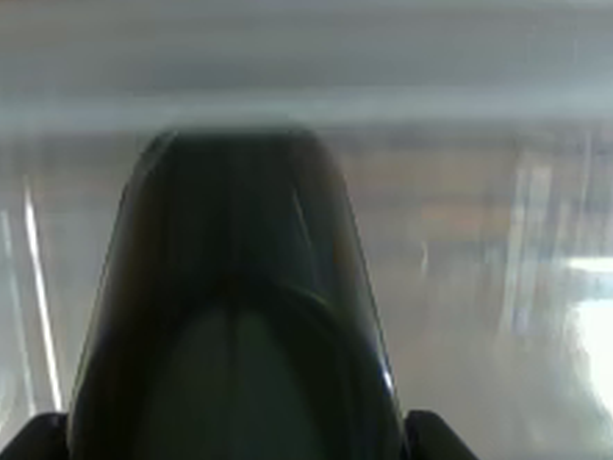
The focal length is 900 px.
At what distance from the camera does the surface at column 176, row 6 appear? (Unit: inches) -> about 5.9 in
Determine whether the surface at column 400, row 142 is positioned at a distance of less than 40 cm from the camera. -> yes
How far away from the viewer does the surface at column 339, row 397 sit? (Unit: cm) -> about 8.7 cm
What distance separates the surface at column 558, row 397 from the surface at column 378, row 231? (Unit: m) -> about 0.053 m
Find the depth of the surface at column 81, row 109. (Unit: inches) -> about 6.2 in
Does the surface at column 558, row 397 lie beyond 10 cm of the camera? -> yes
